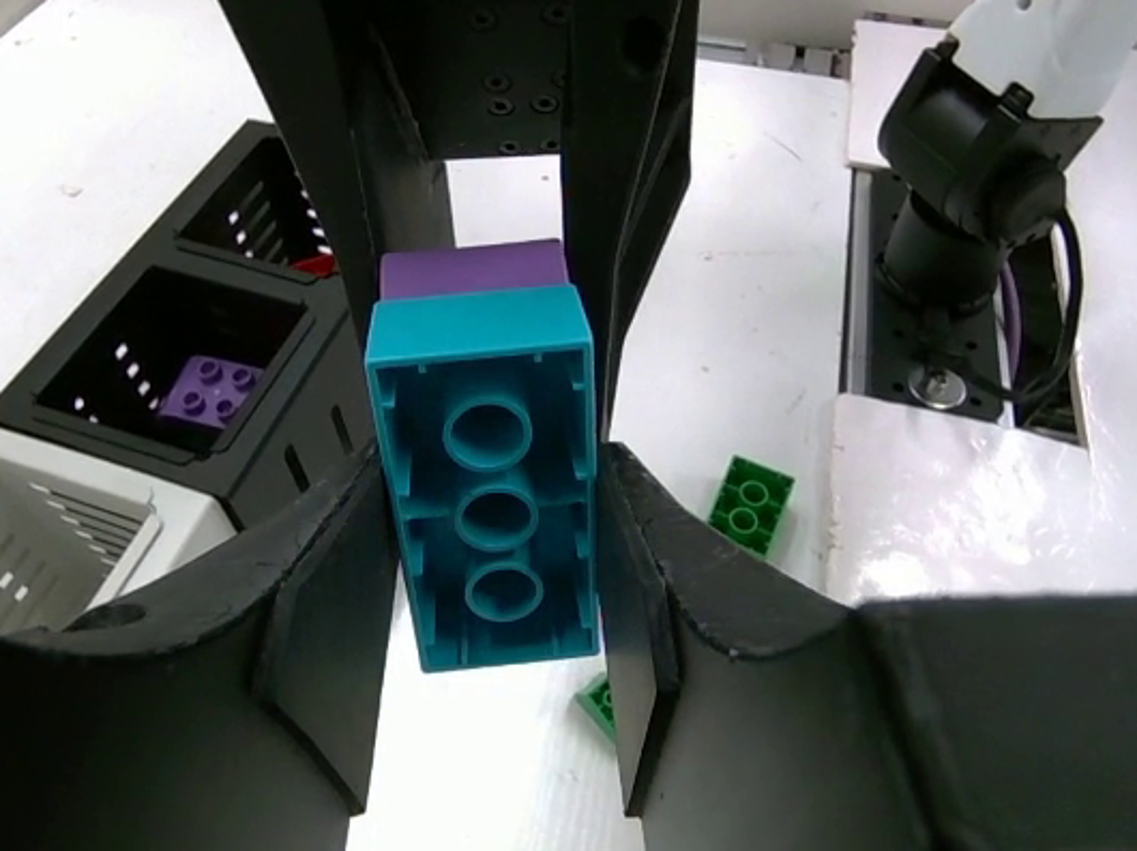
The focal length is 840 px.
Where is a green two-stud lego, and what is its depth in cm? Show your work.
Pixel: (751, 496)
Opposite edges: (720, 495), (780, 518)
Size in the image = sqrt((780 - 720)**2 + (518 - 495)**2) = 64 px
Physical size ~ 3.0 cm
Distance = focal length * physical size / size in the image = 840 * 3.0 / 64 = 39.4 cm
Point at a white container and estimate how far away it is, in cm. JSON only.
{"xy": [13, 532], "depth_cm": 32.1}
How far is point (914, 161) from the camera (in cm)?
42.2
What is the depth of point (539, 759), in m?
0.350
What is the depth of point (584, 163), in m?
0.140
